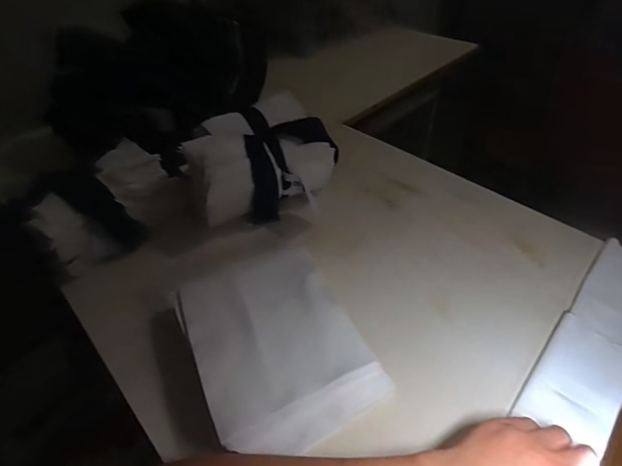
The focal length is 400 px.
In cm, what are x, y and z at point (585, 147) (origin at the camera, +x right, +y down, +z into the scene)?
(122.6, -38.1, 176.2)

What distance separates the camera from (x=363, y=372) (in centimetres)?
35.5

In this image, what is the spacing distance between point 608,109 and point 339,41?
1236 millimetres

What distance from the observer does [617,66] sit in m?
1.546

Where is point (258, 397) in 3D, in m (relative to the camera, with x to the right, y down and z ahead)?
(-0.045, 0.141, 0.340)

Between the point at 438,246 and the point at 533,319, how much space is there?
152 mm

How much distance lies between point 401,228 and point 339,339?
237 mm

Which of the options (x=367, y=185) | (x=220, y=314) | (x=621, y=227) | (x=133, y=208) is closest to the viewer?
(x=220, y=314)

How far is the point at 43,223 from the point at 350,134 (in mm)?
515

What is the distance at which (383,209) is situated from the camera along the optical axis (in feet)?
1.917

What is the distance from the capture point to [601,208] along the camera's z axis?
5.800 ft

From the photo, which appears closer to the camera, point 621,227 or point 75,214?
point 75,214

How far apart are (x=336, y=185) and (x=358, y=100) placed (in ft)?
1.082

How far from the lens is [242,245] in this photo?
20.81 inches

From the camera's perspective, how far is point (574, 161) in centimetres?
181.5

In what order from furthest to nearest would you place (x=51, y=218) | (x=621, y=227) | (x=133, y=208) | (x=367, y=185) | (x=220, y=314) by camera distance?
(x=621, y=227) → (x=367, y=185) → (x=133, y=208) → (x=51, y=218) → (x=220, y=314)

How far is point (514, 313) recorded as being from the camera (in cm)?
42.6

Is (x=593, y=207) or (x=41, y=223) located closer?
(x=41, y=223)

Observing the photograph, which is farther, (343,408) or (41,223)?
(41,223)

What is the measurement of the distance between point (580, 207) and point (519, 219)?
163.9 cm

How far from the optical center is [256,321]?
0.395 m

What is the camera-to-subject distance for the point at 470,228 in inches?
21.48

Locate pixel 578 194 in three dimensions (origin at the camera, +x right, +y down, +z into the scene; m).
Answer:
(1.248, -0.177, 1.843)
